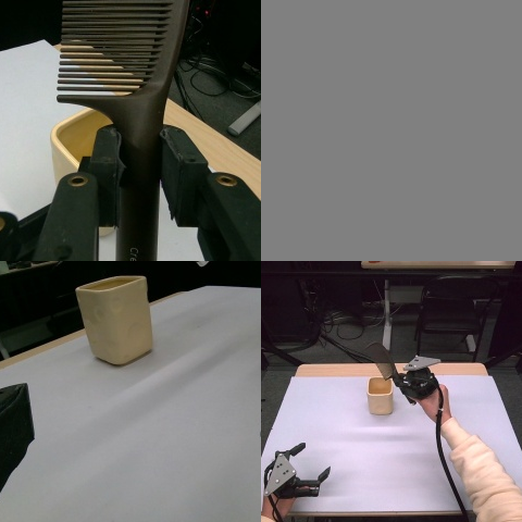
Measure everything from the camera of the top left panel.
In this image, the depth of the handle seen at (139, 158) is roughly 9 cm.
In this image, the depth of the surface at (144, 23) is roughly 8 cm.
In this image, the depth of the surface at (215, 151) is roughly 39 cm.
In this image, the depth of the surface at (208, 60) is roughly 184 cm.
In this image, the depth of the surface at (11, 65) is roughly 43 cm.
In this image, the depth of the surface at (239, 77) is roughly 173 cm.
